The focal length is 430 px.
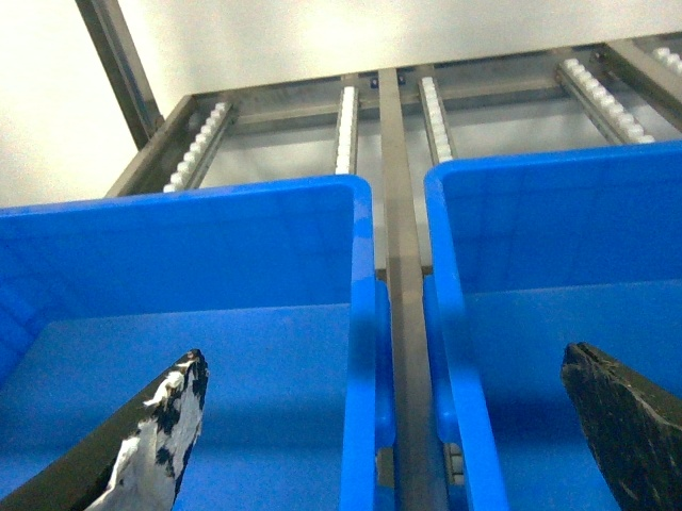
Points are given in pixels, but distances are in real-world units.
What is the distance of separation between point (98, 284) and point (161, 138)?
0.457m

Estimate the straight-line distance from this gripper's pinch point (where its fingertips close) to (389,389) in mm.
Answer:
155

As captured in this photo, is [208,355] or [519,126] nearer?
[208,355]

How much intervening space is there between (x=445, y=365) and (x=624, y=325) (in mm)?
276

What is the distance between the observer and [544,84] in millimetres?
893

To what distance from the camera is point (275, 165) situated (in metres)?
1.015

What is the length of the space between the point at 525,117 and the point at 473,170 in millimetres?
693

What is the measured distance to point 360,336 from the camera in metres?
0.248

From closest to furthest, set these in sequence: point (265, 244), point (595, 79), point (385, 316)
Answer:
point (385, 316) → point (265, 244) → point (595, 79)

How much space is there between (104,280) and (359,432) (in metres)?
0.370

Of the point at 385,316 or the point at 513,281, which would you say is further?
the point at 513,281

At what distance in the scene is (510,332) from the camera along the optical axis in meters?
0.417

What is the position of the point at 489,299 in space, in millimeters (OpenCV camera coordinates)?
(141, 32, 445)

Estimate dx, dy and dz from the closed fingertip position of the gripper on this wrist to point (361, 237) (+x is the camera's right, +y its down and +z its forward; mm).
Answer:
(-2, -44, 209)

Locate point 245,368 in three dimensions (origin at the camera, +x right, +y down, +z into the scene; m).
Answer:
(-0.106, 0.100, 0.429)

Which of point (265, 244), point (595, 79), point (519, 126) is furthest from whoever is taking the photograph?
point (519, 126)

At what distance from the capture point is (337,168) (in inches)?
28.47

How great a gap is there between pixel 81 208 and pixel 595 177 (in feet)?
1.466

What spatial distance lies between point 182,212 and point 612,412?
370 millimetres

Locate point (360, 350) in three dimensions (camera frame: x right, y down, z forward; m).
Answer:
(0.005, 0.046, 0.241)

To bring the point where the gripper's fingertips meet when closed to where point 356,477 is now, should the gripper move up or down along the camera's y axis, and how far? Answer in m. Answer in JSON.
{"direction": "down", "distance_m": 0.071}

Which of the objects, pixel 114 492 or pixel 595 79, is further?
pixel 595 79

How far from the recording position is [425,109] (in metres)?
0.823

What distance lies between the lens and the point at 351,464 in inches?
7.71

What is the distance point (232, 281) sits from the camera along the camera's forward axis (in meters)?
0.447

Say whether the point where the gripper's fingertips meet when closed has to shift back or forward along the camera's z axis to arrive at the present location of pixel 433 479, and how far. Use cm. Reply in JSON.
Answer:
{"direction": "forward", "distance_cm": 22.0}

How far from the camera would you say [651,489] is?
0.077 metres
